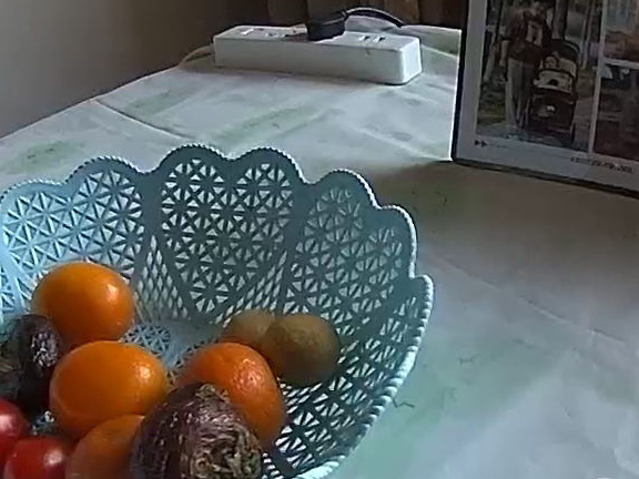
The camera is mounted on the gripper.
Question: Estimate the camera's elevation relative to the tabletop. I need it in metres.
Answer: 0.18 m

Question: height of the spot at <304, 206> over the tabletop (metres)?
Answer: 0.04 m

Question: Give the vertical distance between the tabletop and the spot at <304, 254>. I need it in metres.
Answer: 0.03 m

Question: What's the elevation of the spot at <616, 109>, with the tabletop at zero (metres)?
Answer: 0.04 m

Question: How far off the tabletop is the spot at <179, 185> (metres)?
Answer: 0.04 m

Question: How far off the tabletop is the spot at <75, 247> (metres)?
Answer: 0.03 m

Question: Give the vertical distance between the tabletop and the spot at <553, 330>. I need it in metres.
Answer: 0.00 m

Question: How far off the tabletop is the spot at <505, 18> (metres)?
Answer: 0.08 m

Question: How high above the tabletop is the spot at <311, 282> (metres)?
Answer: 0.02 m

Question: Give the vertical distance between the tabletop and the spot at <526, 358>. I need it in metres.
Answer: 0.00 m

